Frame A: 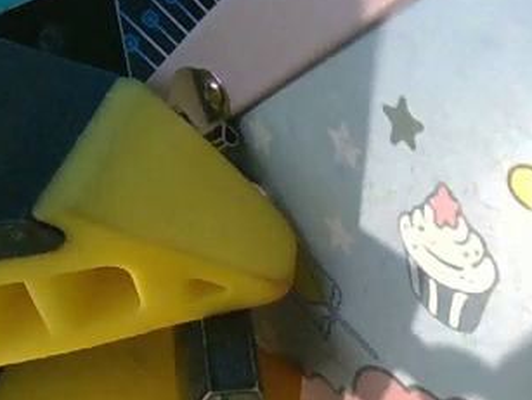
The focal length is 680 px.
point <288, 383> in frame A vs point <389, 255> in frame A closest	point <389, 255> in frame A
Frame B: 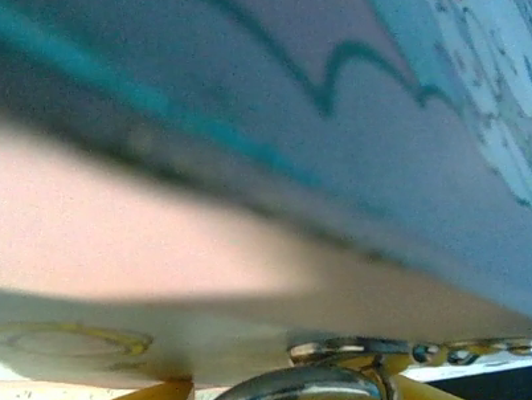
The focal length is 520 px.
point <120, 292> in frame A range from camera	98 millimeters
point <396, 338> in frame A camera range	97 millimeters
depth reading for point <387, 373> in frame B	68 millimeters
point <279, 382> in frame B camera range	60 millimeters
